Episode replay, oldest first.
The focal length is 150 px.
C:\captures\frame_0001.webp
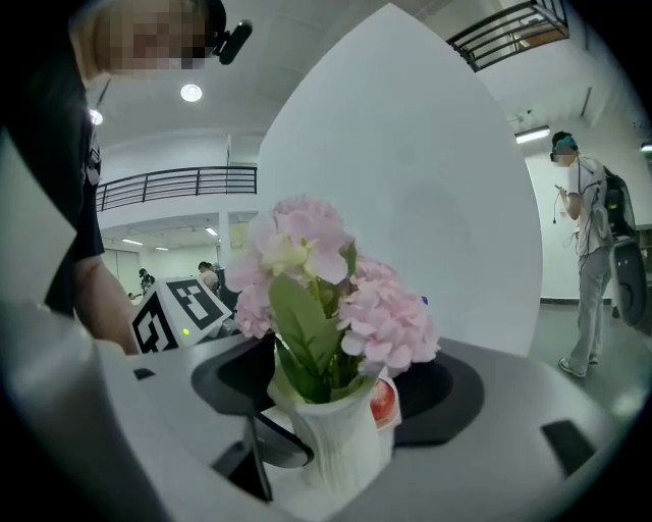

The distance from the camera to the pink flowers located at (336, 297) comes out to 7.4cm.
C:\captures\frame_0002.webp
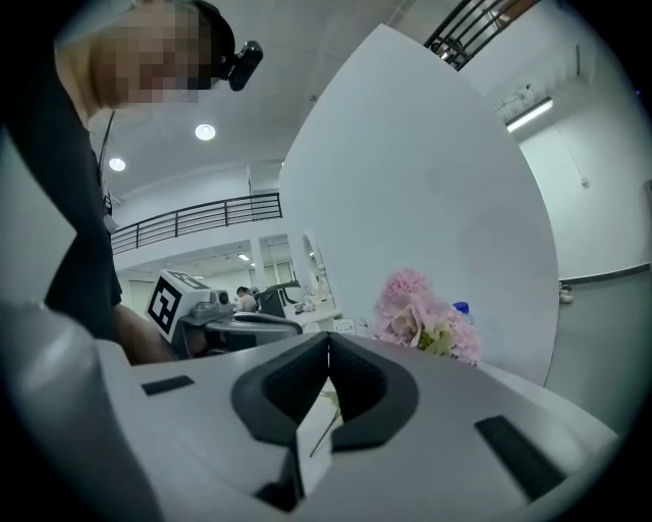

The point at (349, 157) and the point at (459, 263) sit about 72.2cm from each other.
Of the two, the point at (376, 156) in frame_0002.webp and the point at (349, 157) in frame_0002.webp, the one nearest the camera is the point at (376, 156) in frame_0002.webp.
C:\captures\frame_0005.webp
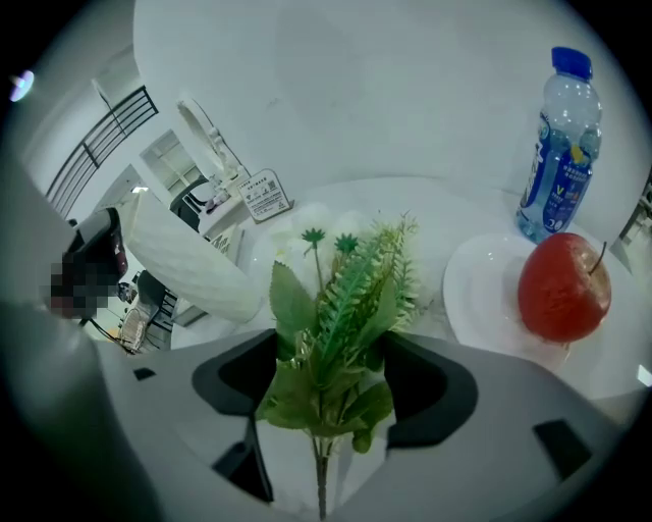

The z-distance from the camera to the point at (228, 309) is 16.8cm.
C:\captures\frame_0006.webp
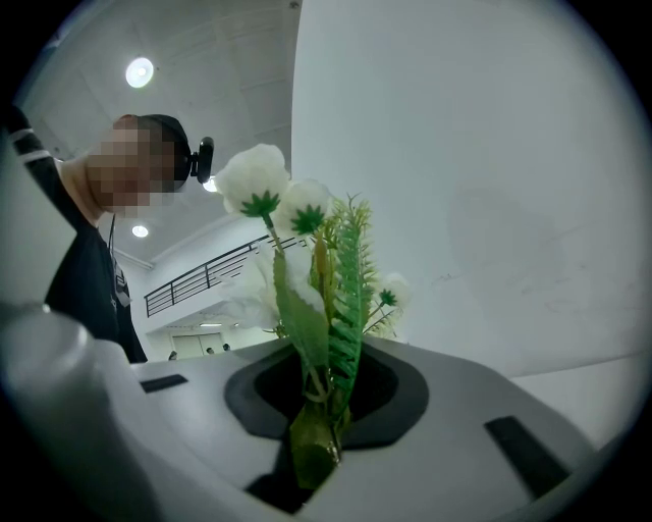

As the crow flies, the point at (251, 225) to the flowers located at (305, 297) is 499.6cm.
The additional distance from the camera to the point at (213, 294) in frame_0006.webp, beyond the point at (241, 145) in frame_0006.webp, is 49.0cm.
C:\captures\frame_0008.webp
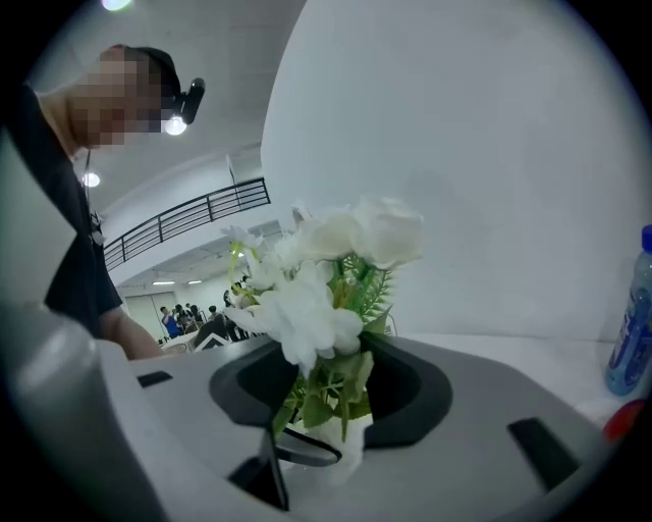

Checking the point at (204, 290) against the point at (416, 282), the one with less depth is the point at (416, 282).
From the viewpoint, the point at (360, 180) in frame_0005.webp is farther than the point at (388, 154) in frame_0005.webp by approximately 7.0cm.
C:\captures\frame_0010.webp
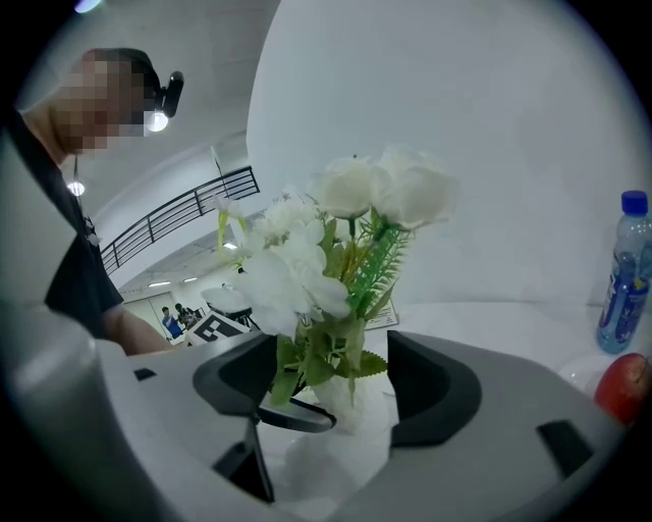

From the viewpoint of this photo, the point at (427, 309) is 38.1cm away.
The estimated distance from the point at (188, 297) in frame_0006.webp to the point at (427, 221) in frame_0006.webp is 542.3cm.
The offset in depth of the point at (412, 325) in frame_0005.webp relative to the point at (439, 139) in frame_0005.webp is -6.5cm.
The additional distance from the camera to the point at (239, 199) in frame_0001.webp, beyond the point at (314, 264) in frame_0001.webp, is 335.9cm.
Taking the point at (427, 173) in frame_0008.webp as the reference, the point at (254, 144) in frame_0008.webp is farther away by 331.7cm.
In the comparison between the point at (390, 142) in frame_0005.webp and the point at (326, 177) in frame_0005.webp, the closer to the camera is the point at (390, 142) in frame_0005.webp.
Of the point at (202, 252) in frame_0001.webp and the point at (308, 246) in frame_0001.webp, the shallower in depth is the point at (308, 246) in frame_0001.webp.
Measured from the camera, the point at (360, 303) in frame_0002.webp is 94.3cm away.
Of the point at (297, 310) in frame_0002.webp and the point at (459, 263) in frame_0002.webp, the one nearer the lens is the point at (459, 263) in frame_0002.webp.
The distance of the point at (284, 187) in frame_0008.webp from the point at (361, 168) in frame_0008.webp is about 146.2cm.
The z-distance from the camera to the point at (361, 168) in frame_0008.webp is 50.1cm.
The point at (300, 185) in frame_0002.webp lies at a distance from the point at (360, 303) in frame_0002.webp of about 158.5cm.
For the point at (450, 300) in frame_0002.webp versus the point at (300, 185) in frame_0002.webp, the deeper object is the point at (300, 185) in frame_0002.webp.
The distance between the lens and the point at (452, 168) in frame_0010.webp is 24.9cm.
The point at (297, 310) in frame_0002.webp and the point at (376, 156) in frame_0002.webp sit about 146.3cm from each other.
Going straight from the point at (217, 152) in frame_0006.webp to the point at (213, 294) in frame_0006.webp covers 369.3cm.
